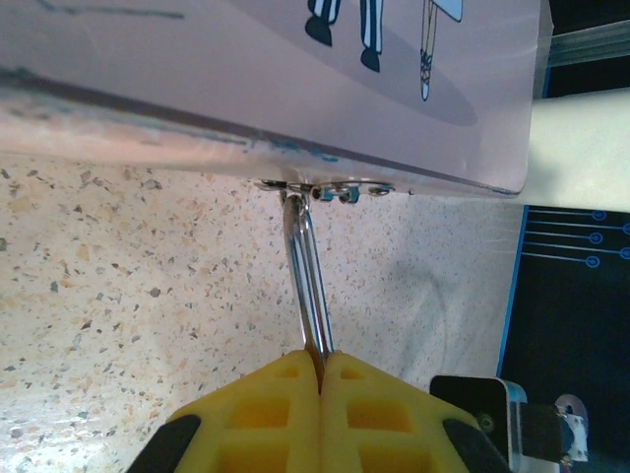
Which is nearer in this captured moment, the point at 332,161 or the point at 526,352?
the point at 332,161

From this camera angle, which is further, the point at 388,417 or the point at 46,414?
the point at 46,414

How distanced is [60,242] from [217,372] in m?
0.079

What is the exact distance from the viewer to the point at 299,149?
62mm

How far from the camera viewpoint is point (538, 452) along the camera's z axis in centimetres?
16.9

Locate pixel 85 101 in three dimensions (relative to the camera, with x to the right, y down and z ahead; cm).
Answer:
(-2.4, -1.4, 4.0)

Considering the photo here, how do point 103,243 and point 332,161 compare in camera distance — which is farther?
point 103,243

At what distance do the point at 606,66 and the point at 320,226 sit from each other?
681 millimetres

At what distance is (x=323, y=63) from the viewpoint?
6.5cm

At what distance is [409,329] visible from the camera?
297mm

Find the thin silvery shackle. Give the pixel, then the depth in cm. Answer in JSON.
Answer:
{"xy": [307, 275], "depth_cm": 9.1}

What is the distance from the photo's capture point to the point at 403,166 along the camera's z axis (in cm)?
8.5

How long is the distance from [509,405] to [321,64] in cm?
17.8

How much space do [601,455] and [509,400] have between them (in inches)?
19.23

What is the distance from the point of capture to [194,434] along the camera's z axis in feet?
0.192

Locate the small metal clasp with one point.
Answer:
[330, 190]

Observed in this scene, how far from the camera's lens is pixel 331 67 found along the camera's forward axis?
6.6 centimetres

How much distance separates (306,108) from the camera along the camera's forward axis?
0.207ft

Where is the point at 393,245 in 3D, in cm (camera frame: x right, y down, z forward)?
(5.3, 0.7, 26.2)
